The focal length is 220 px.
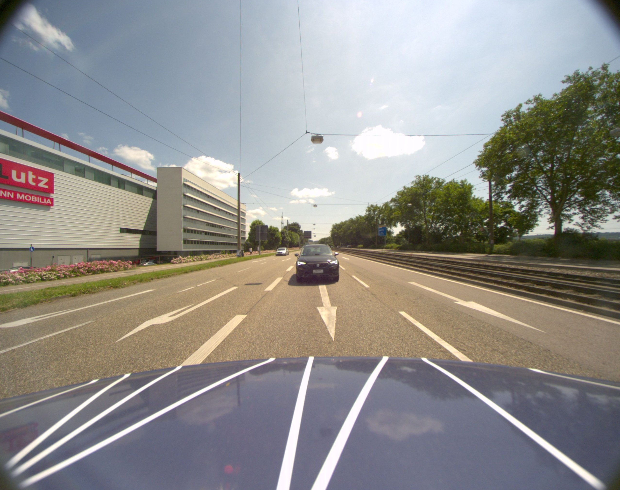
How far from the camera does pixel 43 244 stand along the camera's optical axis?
45.8 metres

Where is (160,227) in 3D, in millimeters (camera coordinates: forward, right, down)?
(65234, -44073, -5165)

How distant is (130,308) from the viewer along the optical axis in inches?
259

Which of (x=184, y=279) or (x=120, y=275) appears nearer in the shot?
(x=184, y=279)

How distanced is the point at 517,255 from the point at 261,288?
3275cm

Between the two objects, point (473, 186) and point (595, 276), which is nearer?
point (595, 276)

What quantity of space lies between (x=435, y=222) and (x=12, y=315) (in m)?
50.7

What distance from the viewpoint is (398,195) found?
5929 cm

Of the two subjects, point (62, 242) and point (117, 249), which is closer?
point (62, 242)

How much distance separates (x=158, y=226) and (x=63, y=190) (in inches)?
784

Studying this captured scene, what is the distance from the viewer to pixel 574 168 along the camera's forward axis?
834 inches

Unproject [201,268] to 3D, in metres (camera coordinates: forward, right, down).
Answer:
(16.59, -8.19, 1.81)

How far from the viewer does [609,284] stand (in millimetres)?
8440

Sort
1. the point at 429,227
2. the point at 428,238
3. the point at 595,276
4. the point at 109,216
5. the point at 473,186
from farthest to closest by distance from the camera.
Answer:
the point at 109,216 → the point at 429,227 → the point at 428,238 → the point at 473,186 → the point at 595,276

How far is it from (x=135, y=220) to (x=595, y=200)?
312 ft

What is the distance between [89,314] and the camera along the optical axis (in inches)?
238

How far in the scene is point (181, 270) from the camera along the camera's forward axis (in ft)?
50.1

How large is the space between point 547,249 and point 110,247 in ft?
290

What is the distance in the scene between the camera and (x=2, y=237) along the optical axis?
3989 centimetres

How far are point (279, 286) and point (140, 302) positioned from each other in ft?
15.6

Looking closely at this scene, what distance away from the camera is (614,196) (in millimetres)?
20275

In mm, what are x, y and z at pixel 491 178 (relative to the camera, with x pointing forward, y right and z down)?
(30775, 25494, -9248)

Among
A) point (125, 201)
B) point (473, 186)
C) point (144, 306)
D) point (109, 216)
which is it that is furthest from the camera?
point (125, 201)
